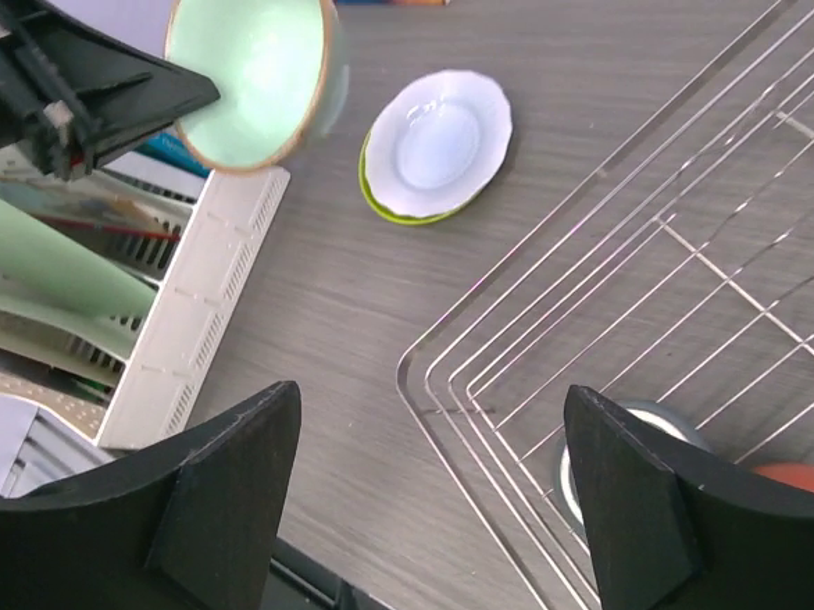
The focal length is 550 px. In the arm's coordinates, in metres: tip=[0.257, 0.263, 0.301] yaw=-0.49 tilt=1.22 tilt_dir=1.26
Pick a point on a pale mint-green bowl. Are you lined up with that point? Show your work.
Pale mint-green bowl: at (272, 54)
Where the gripper would land if it went straight down: (604, 464)
Error right in the picture ≈ -0.139 m
Error up in the picture ≈ 0.231 m
Picture right, in the arm's axes = (cos(yaw), sin(yaw)) = (cos(-0.49), sin(-0.49)) = (0.882, -0.471)
Picture up, in the arm's axes = (-sin(yaw), cos(yaw)) = (0.471, 0.882)
Move = error right * picture right + error up * picture up = -0.139 * (0.882, -0.471) + 0.231 * (0.471, 0.882) = (-0.014, 0.269) m
New position = tip + move = (0.257, 0.263) + (-0.014, 0.269) = (0.243, 0.532) m
Distance to move = sqrt((-0.014)^2 + 0.269^2) = 0.269 m
Lined up (within 0.02 m)? 0.269 >= 0.02, so no
